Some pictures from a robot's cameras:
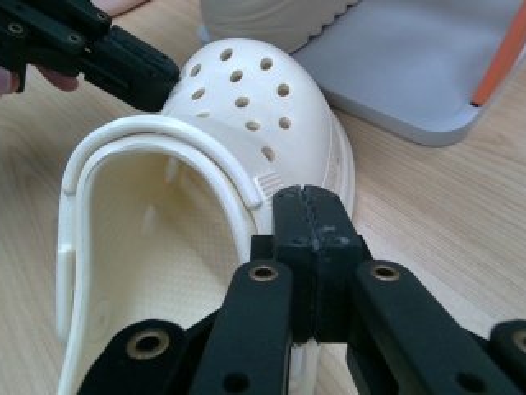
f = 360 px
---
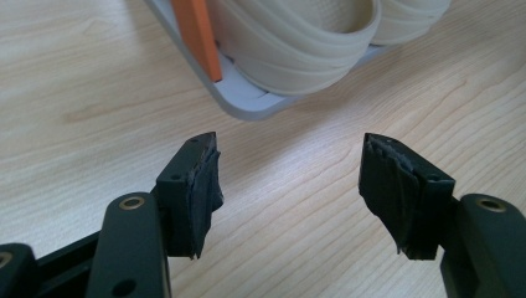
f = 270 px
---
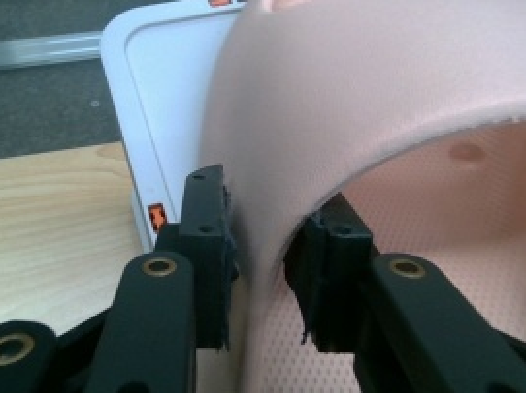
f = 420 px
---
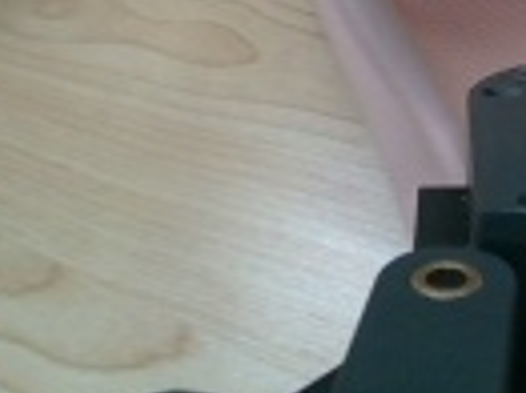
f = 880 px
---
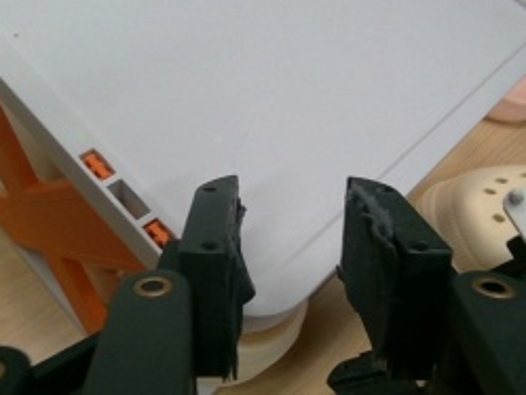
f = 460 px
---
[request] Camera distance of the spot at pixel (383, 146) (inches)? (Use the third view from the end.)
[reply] 3.4 in
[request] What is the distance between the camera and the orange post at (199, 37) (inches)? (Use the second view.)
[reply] 6.0 in
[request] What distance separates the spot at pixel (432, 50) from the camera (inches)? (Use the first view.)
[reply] 9.3 in
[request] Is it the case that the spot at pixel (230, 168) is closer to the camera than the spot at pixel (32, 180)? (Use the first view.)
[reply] yes
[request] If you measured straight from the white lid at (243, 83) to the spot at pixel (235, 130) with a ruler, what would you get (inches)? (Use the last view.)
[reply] 0.8 in
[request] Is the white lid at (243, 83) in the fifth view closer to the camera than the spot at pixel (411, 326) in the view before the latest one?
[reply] no
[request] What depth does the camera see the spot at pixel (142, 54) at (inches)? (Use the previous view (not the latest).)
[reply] 8.1 in
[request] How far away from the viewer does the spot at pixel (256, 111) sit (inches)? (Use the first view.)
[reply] 6.6 in
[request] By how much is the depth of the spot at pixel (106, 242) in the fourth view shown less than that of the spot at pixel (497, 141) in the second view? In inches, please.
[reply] 1.6 in
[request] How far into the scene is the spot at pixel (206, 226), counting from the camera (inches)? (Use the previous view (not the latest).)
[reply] 7.0 in
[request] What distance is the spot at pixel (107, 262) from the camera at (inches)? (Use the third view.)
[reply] 11.4 in
